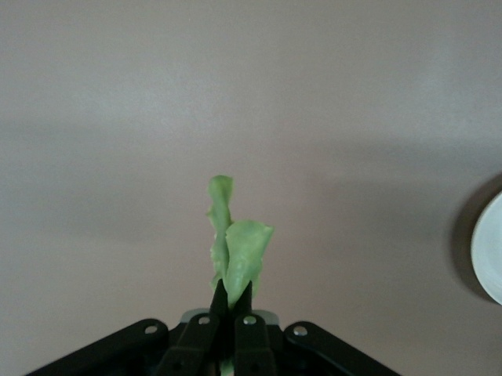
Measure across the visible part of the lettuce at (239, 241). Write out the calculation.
Actual span ≈ 2.9 cm
Endpoints: (213, 243), (269, 239)
Span in the image = √((269 - 213)² + (243 - 239)²) = 56 px
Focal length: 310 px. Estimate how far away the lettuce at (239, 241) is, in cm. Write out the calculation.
Distance = focal length × actual span / span in the image = 310 × 2.9 / 56 = 16.1 cm
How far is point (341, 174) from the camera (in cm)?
40.2
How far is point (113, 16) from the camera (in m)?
0.38
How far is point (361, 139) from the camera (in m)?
0.39
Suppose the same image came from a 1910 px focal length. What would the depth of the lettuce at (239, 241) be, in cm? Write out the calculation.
Distance = focal length × actual span / span in the image = 1910 × 2.9 / 56 = 98.9 cm
